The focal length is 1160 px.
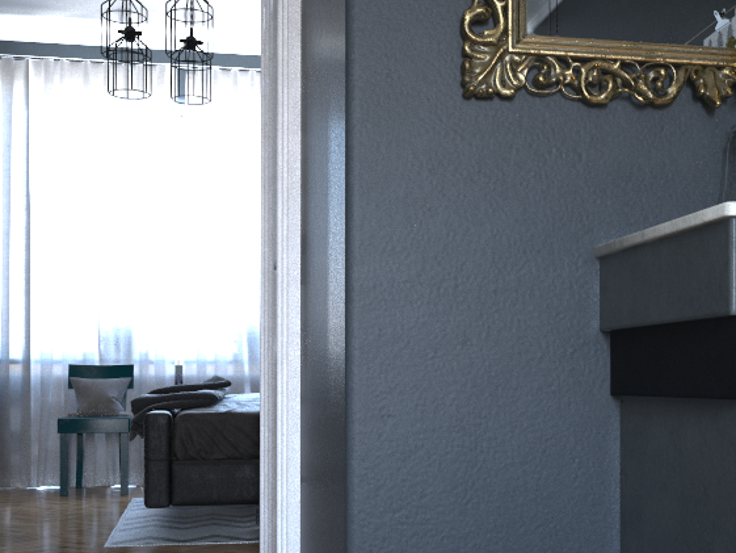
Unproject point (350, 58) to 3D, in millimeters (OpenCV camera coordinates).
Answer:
(-31, -421, 2308)

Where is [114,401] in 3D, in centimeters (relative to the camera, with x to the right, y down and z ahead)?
(-159, 79, 742)

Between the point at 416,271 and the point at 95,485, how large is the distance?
5.86 m

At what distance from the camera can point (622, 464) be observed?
2296 mm

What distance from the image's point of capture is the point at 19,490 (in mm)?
7453

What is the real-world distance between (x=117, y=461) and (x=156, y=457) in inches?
113

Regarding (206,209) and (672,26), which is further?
(206,209)

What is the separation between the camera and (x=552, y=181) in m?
2.34

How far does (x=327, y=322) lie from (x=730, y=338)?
106 centimetres

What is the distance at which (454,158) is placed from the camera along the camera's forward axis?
232 centimetres

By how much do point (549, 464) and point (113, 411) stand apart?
18.0 feet

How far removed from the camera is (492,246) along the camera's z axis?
231cm

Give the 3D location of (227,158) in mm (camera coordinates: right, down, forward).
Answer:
(-933, -784, 7986)

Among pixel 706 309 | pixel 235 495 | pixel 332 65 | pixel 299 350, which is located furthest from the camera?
pixel 235 495

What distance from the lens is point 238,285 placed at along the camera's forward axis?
25.8 ft

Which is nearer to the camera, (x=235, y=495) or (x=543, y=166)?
(x=543, y=166)

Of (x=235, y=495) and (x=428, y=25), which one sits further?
(x=235, y=495)

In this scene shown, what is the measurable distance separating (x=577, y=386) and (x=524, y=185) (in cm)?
42

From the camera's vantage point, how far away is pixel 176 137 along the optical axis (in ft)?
26.2

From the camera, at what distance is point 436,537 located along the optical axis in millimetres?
2248

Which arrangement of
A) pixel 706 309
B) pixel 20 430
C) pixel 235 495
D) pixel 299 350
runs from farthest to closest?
pixel 20 430
pixel 235 495
pixel 299 350
pixel 706 309

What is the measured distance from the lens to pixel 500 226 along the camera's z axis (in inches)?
91.3

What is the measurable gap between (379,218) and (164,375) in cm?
570
